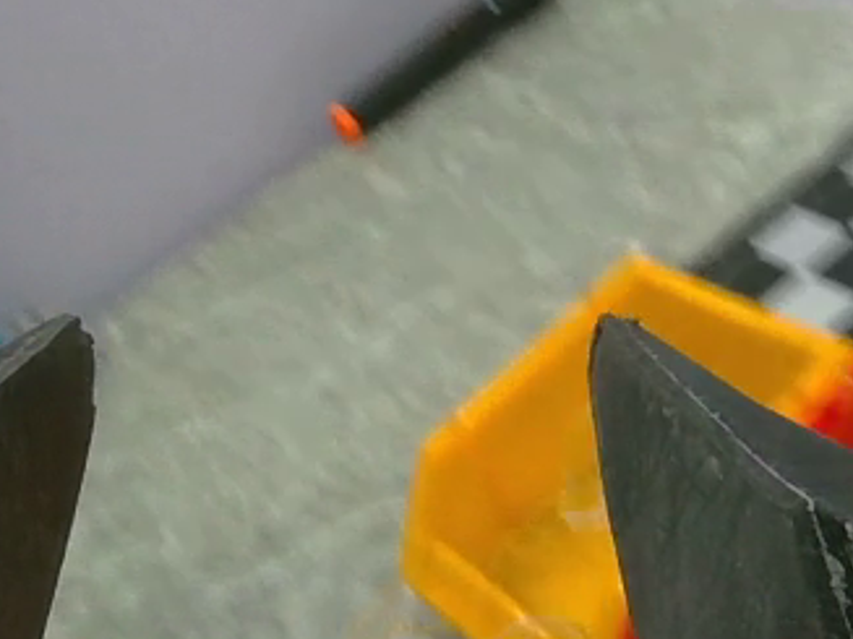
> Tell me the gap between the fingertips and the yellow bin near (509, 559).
36.4 cm
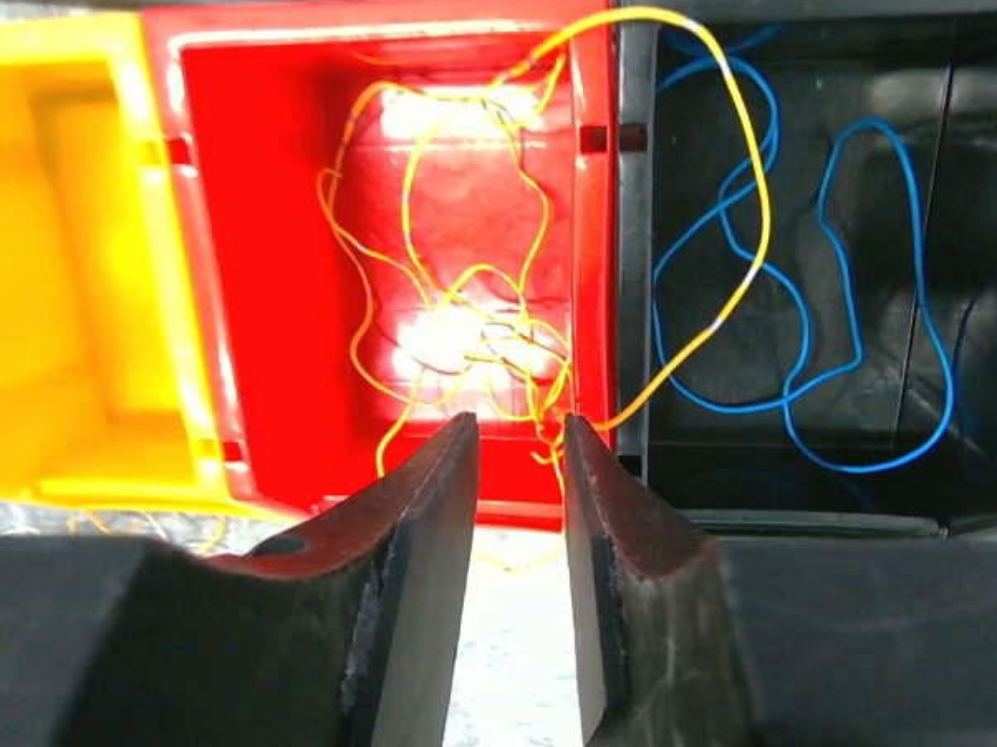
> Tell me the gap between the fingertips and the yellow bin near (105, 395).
23.7 cm
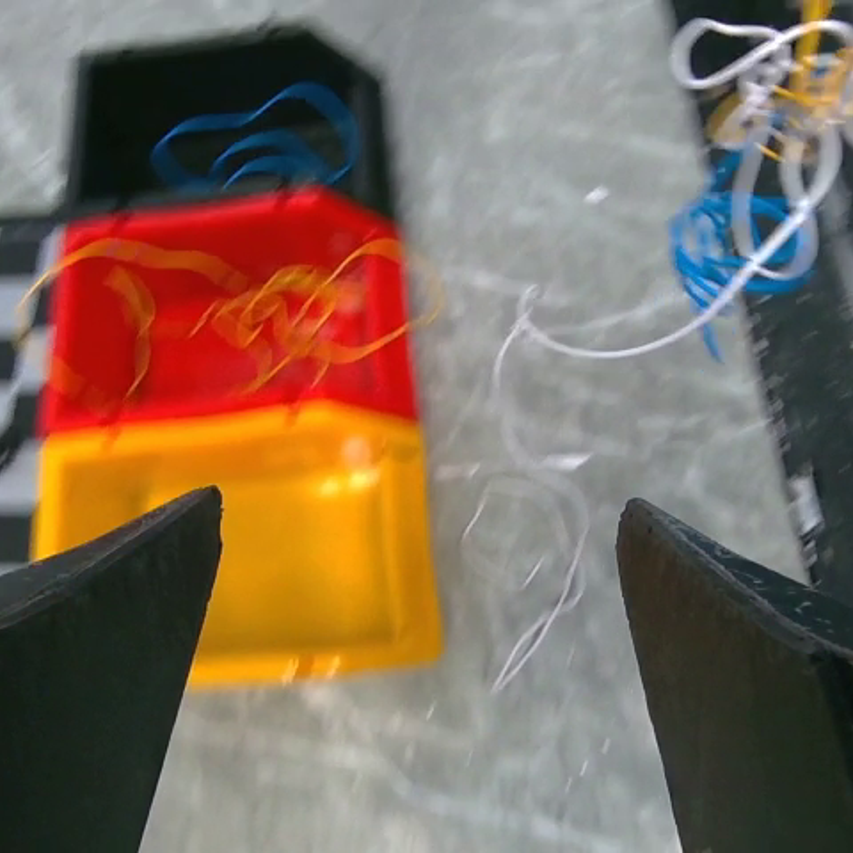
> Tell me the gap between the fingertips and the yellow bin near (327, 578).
24.4 cm
